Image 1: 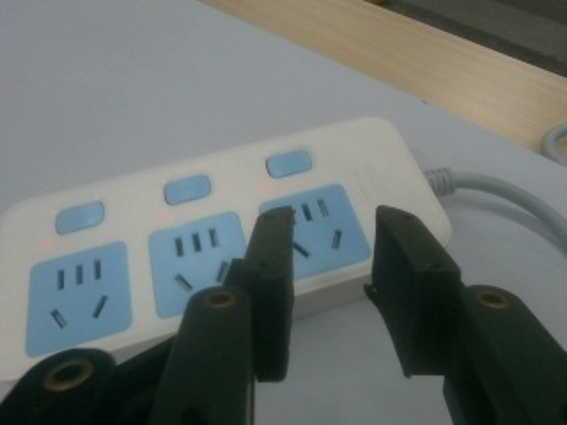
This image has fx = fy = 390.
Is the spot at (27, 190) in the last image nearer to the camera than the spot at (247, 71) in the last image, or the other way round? the spot at (27, 190) in the last image
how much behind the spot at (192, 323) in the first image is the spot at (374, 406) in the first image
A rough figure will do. approximately 3 in
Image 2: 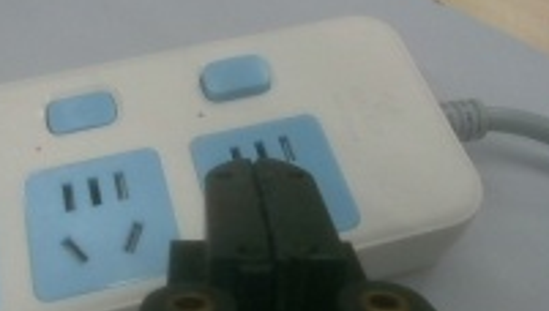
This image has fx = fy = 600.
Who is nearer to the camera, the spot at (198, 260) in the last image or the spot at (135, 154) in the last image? the spot at (198, 260) in the last image
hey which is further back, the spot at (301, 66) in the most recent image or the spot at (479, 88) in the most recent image the spot at (479, 88) in the most recent image
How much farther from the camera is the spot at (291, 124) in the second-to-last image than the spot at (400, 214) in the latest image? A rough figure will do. 3 in
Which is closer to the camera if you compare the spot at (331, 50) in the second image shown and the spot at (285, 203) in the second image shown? the spot at (285, 203) in the second image shown
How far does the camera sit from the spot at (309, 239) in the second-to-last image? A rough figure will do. approximately 6 in
